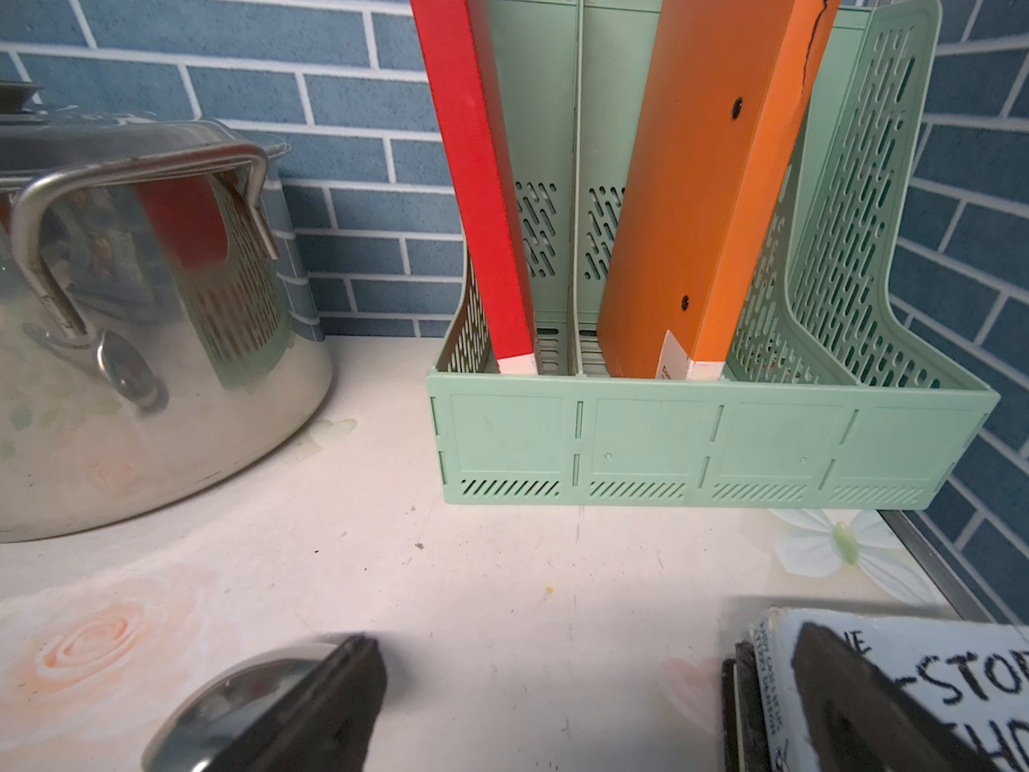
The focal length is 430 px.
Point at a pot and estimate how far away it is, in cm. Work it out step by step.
Location: (135, 368)
Opposite edges: (142, 122), (142, 512)
Size in pixels = 512 - 122 = 390 px
True size ≈ 20.2 cm
Distance from the camera = focal length × true size / size in pixels = 430 × 20.2 / 390 = 22.3 cm
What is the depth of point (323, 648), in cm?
20.8
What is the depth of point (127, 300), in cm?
21.8
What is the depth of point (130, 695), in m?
0.190
